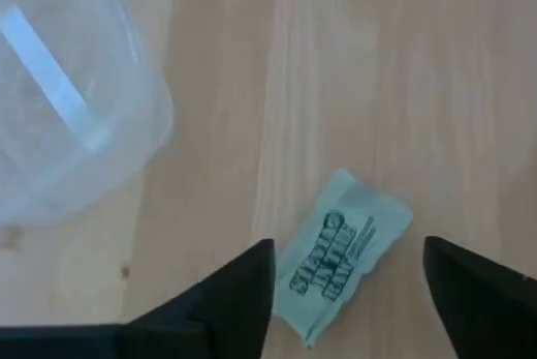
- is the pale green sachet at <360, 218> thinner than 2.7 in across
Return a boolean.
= true
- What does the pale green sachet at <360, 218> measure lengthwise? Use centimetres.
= 5.8
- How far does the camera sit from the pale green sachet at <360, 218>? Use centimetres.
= 12.6
